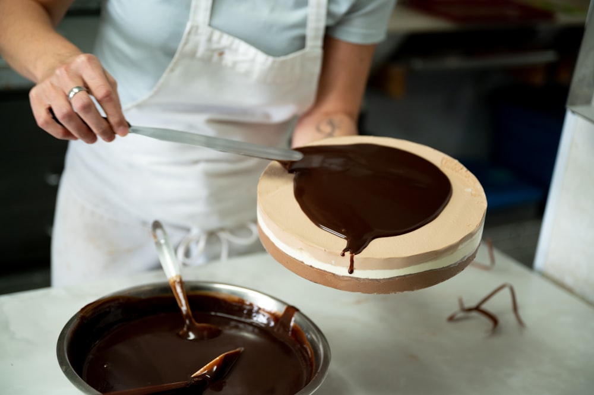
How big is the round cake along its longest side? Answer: About 9.4 in.
